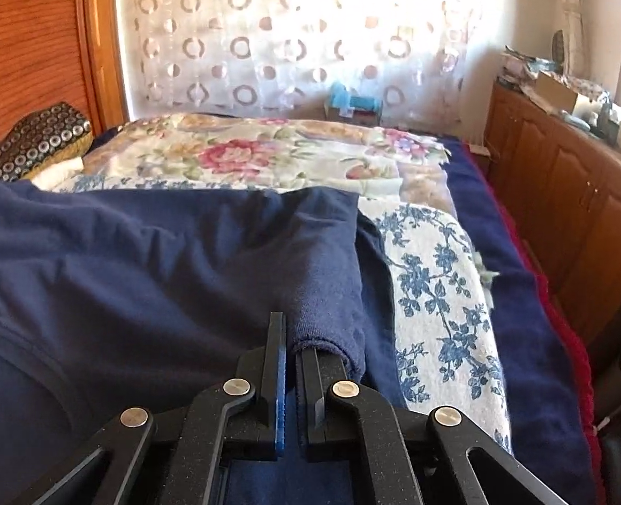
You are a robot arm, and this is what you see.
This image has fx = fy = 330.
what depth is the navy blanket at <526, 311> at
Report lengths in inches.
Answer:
Approximately 22.6 inches.
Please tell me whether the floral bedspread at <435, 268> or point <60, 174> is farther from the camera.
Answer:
Point <60, 174>.
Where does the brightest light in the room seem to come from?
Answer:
The window behind the curtain
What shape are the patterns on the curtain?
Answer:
Circles and rings
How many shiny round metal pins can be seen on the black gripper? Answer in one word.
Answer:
Four
